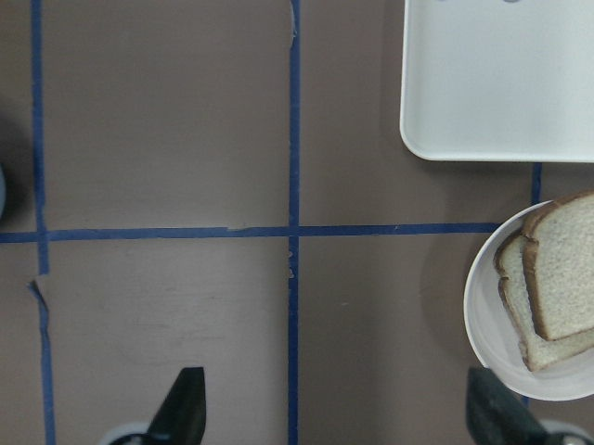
The camera sees the surface at (367, 142) at a depth of 0.417 m.
From the lens, the surface at (477, 123) is about 0.419 m away.
The distance between the lens and the surface at (241, 377) is 0.430 m.
In camera coordinates, the surface at (125, 192) has a depth of 0.410 m.
The distance from the camera to the surface at (529, 231) is 0.388 m.
The actual distance between the surface at (529, 231) and the surface at (125, 192) is close to 0.377 m.
Straight-line distance, the surface at (518, 317) to the surface at (477, 123): 0.195 m.
